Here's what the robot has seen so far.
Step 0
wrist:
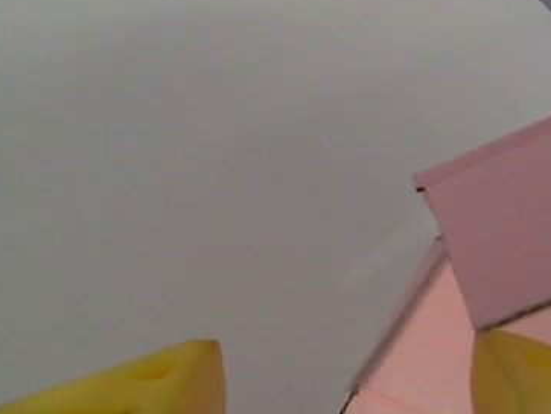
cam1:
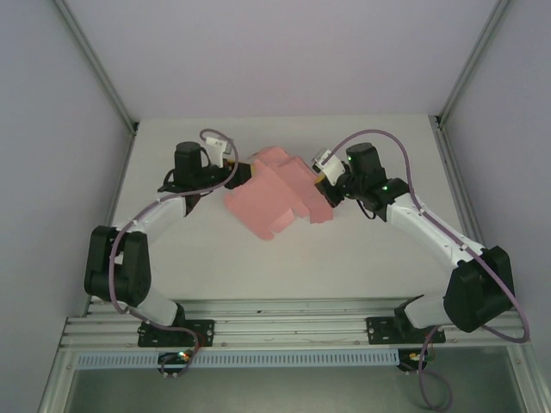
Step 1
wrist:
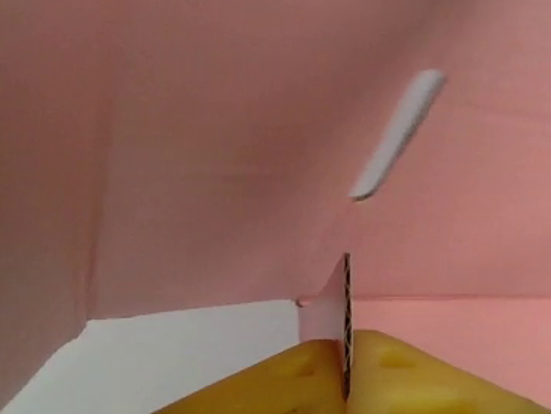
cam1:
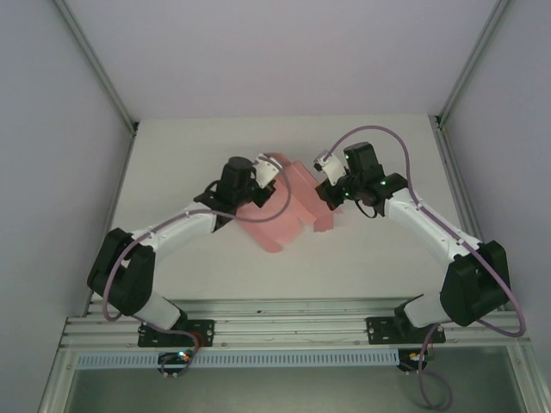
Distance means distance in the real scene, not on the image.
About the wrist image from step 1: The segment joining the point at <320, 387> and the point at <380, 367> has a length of 1cm.
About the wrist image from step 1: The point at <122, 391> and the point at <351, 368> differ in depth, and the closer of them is the point at <351, 368>.
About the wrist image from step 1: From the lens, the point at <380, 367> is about 8cm away.
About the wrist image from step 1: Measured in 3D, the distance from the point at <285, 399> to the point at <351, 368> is 1cm.
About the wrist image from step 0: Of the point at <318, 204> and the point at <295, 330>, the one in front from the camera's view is the point at <295, 330>.
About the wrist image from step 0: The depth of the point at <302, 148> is 38cm.
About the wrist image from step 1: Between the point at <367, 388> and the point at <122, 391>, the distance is 24cm.
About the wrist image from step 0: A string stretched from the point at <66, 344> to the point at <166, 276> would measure 5cm.
